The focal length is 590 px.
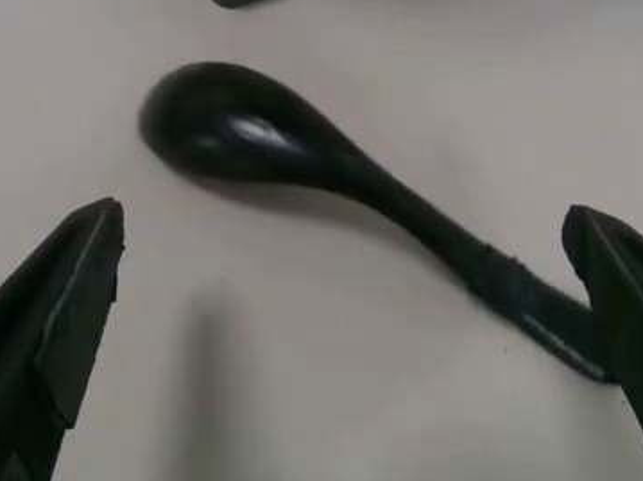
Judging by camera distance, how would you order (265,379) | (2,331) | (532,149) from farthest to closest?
1. (532,149)
2. (265,379)
3. (2,331)

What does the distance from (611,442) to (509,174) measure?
102 mm

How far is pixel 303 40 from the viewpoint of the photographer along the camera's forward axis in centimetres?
23.2

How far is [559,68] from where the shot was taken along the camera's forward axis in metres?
0.255

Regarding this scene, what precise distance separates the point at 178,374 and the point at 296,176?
0.071 metres

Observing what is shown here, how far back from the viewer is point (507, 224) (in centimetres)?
22.0

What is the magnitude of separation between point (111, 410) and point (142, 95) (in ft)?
0.365

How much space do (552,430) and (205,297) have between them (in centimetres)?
12.2

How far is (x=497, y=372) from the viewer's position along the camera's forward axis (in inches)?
7.78

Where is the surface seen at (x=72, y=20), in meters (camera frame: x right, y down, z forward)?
(-0.095, -0.084, 0.217)

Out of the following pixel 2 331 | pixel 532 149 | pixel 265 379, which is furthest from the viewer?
pixel 532 149

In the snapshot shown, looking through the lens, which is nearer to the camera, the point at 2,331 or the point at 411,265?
the point at 2,331

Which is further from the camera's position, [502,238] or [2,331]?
[502,238]

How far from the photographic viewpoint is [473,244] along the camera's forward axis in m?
0.184

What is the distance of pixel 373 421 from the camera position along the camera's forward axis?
0.603 feet

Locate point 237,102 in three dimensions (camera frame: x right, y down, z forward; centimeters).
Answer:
(-2.5, -4.1, 17.4)

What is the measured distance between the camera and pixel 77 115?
204mm

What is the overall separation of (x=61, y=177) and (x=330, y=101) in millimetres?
102

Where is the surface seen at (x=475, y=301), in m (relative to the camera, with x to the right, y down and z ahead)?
(0.054, 0.021, 0.206)

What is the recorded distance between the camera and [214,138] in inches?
6.82

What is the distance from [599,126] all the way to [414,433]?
154 millimetres

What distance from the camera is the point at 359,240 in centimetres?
20.5
